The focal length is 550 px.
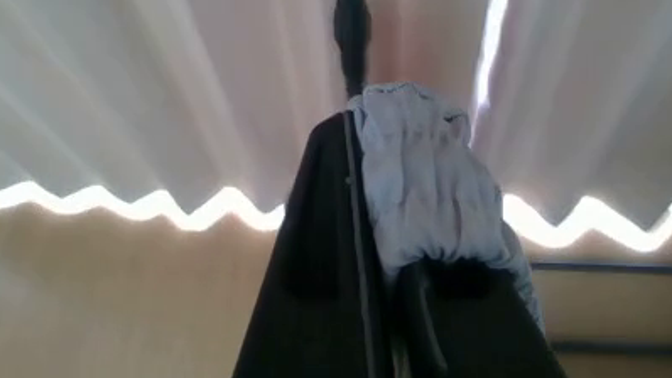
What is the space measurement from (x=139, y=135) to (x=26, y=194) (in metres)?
0.529

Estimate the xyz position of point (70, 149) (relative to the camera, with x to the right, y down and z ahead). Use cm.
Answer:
(-54.9, -8.3, 112.1)

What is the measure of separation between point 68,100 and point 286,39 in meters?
0.445

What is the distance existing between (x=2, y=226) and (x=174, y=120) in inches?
27.09

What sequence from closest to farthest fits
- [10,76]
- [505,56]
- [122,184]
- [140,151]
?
[505,56]
[10,76]
[140,151]
[122,184]

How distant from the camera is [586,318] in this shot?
1.131 meters

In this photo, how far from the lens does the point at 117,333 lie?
4.070 feet

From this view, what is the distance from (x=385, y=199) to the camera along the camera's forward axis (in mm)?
87

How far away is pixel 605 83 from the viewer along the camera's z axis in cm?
79.1

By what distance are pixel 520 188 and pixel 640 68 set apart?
41.8 centimetres

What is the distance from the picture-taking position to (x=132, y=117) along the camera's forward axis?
3.299 ft

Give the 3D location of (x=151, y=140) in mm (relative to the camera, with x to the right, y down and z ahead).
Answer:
(-364, -96, 1071)

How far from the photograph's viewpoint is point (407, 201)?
86 mm

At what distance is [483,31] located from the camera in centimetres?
70.6

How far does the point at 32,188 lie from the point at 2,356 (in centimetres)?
39.0

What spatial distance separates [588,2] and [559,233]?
62.3 cm

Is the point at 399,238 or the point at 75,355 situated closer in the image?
the point at 399,238

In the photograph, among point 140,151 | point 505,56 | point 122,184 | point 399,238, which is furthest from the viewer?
point 122,184

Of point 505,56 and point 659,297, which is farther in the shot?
point 659,297

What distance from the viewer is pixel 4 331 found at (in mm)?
1274

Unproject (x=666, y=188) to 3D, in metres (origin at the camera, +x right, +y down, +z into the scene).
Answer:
(0.614, -0.003, 1.045)

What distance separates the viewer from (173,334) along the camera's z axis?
1.221 meters

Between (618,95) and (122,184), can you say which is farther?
(122,184)
